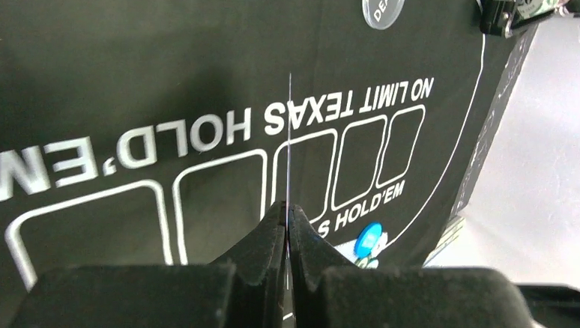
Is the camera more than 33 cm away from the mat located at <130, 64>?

No.

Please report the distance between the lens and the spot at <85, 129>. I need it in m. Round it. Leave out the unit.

0.15

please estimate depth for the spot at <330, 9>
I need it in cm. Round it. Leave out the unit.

22

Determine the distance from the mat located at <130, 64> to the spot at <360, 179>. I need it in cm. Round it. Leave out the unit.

25

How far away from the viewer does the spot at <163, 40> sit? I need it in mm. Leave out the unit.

159

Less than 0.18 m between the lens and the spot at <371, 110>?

No.

